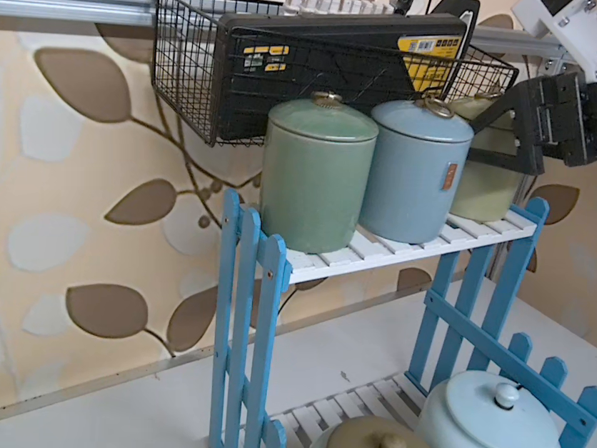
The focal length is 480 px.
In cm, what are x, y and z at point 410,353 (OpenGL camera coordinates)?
(16.5, -18.1, -72.8)

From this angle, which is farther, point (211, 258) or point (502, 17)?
point (502, 17)

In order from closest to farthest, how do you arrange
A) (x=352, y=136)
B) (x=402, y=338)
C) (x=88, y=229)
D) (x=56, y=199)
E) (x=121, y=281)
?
(x=352, y=136), (x=56, y=199), (x=88, y=229), (x=121, y=281), (x=402, y=338)

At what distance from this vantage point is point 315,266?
34.9 cm

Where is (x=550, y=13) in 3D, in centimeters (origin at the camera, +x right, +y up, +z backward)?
(20.8, 16.5, -41.6)

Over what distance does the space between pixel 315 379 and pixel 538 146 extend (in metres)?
0.391

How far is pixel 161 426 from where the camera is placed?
53.5 cm

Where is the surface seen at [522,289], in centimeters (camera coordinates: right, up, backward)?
(44.5, -12.4, -99.2)

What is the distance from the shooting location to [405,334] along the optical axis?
76.6cm

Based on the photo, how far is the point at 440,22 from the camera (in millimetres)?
443

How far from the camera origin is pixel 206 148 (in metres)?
0.564

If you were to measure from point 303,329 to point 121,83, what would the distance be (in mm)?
424

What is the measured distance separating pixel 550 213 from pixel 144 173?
29.76 inches

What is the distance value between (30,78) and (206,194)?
22.9cm

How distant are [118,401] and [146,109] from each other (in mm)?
321

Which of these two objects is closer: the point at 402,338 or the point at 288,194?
the point at 288,194

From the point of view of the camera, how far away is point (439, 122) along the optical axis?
36.5 centimetres

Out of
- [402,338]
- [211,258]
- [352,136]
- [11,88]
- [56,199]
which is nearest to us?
[352,136]

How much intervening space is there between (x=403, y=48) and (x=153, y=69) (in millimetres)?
242

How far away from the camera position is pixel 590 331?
0.898m

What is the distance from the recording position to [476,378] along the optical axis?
1.575 feet

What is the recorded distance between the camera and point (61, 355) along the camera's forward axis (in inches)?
21.93

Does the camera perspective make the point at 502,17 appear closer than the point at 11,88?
No
